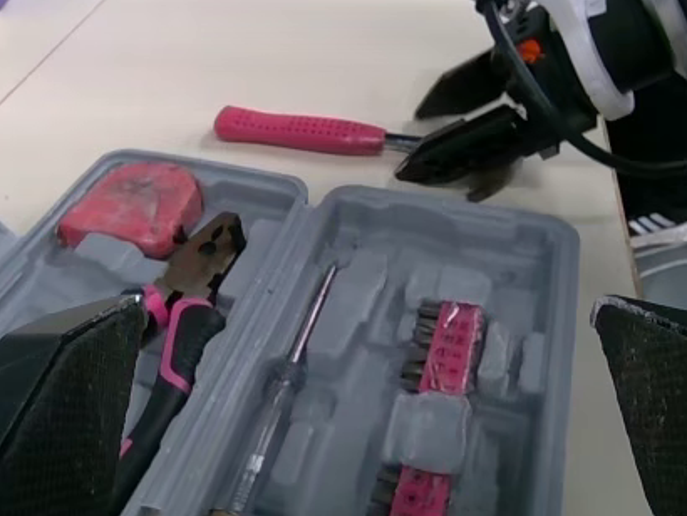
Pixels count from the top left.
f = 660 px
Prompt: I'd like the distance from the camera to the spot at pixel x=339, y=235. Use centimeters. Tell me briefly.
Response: The depth of the spot at pixel x=339, y=235 is 31.6 cm.

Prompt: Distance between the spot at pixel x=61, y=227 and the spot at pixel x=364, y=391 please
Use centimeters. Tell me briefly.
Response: Straight-line distance, the spot at pixel x=61, y=227 to the spot at pixel x=364, y=391: 17.0 cm.

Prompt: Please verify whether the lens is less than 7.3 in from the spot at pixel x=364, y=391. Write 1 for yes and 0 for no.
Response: 0

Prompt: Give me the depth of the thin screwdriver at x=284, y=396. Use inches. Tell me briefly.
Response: The thin screwdriver at x=284, y=396 has a depth from the camera of 9.8 in.

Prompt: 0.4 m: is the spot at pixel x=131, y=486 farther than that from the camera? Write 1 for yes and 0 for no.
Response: 0

